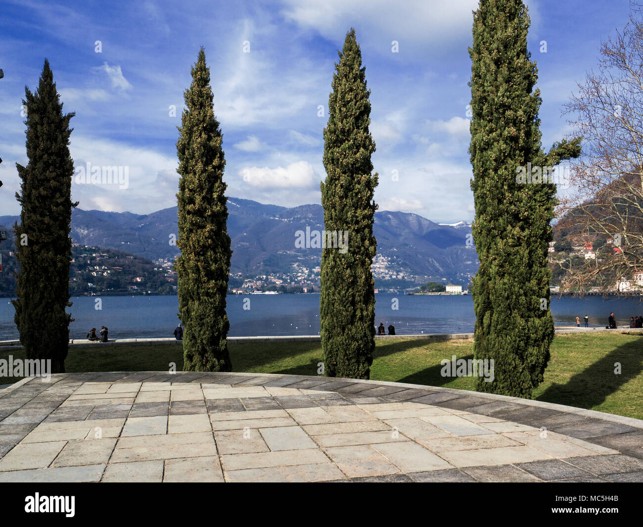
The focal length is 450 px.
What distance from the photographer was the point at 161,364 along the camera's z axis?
18641 millimetres

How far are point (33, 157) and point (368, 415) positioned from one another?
45.0ft

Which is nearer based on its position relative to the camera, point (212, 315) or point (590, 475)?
point (590, 475)

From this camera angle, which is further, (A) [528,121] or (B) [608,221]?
(B) [608,221]

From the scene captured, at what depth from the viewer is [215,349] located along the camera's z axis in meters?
13.9

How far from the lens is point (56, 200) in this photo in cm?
1446

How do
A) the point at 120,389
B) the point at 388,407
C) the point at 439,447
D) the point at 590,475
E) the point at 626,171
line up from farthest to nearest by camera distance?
the point at 626,171 > the point at 120,389 > the point at 388,407 > the point at 439,447 > the point at 590,475

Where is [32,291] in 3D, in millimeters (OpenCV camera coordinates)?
(-9065, 886, 14234)

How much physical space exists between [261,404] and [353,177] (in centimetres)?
785

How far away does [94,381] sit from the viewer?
32.6ft

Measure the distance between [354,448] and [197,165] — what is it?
1094 centimetres

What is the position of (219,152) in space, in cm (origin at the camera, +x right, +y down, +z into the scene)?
(-326, -355, 1452)

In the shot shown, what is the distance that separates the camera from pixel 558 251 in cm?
1877

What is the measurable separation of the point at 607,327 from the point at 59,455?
38859 mm

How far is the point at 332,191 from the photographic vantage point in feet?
44.2

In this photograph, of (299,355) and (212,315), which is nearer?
(212,315)

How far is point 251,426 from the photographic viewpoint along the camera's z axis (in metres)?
6.27

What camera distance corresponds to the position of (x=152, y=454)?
5109mm

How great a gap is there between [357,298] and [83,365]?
40.1 feet

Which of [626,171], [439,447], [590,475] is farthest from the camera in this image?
[626,171]

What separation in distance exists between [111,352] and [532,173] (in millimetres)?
19399

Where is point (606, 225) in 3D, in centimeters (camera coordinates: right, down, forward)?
(1122, -148, 1783)

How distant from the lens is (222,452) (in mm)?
5168
